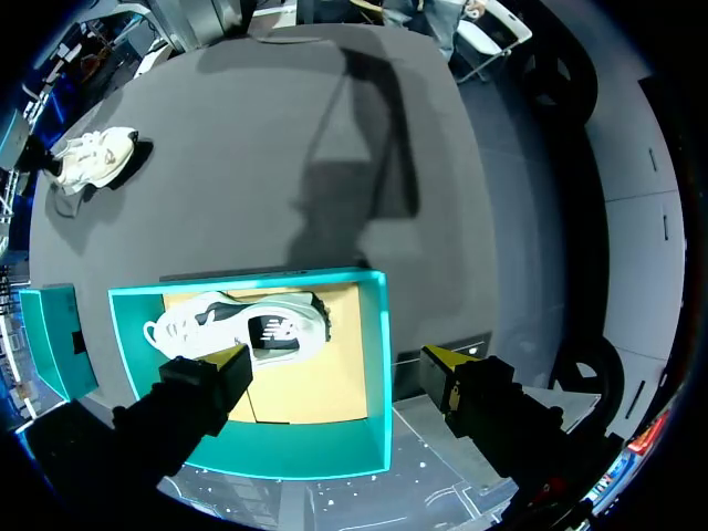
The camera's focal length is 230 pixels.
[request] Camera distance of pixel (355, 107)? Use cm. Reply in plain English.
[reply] 36.7 centimeters.
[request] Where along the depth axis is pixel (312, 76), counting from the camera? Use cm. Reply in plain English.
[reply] Its depth is about 35.6 centimeters.
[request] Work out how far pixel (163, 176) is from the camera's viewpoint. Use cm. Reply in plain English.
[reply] It's about 33.0 centimeters away.
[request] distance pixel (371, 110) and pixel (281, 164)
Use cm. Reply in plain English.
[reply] It's about 19.8 centimeters.
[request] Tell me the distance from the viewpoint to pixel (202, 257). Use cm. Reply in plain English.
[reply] Roughly 34.4 centimeters from the viewpoint.
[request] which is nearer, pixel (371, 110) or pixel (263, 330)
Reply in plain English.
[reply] Pixel (263, 330), I think.
